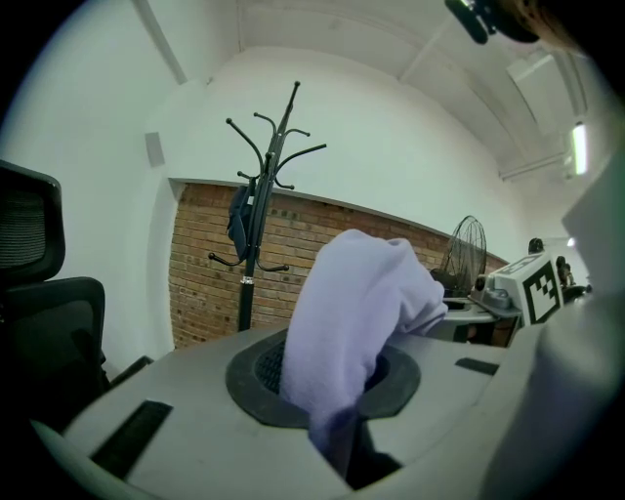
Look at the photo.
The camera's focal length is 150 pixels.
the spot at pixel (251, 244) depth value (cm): 47.9
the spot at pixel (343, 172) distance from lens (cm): 80.5
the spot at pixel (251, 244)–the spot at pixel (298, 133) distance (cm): 76.2
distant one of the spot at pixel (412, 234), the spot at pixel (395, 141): spot at pixel (412, 234)
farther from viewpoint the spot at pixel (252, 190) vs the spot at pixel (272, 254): spot at pixel (272, 254)
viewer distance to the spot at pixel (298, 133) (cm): 76.7
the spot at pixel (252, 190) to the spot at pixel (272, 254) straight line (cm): 48.4
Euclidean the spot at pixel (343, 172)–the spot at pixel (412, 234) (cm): 74.2
